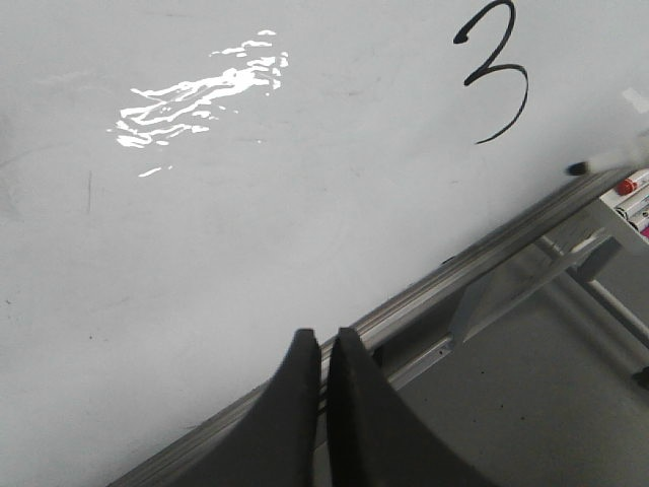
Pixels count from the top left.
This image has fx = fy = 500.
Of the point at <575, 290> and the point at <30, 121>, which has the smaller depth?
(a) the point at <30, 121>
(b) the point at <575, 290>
a
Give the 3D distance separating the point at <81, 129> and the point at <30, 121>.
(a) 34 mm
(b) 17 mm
b
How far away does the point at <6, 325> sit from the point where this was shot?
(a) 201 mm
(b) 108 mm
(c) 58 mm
a
